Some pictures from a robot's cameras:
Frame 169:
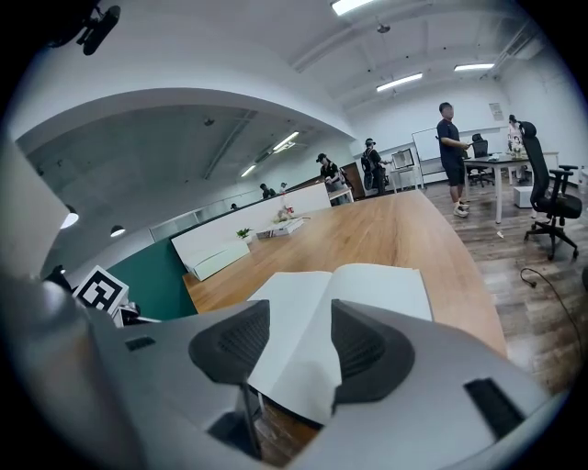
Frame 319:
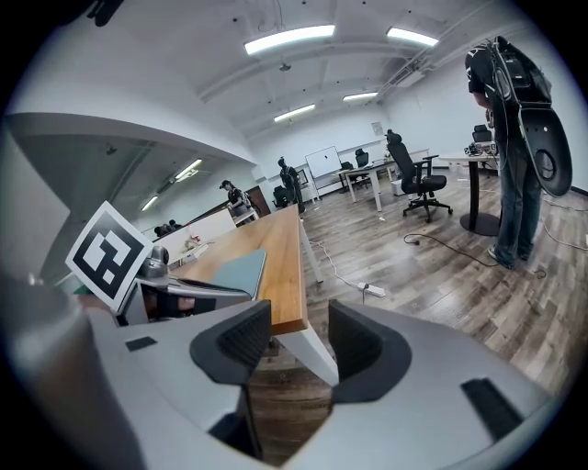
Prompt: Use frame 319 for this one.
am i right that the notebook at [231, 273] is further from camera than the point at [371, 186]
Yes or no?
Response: no

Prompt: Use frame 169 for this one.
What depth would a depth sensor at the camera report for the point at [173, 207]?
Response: 14.0 feet

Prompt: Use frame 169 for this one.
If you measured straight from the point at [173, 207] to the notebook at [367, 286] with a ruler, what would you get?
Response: 21.3 feet

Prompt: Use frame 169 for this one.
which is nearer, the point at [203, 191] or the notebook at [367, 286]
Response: the notebook at [367, 286]

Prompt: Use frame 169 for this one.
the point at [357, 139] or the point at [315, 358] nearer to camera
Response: the point at [315, 358]

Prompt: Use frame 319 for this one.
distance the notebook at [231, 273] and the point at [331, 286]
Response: 3.4 feet

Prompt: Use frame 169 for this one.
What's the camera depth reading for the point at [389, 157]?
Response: 12.0 feet

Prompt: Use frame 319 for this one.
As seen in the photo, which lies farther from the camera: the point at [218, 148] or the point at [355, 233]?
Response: the point at [218, 148]

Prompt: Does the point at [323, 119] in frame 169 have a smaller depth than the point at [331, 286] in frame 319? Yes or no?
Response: no

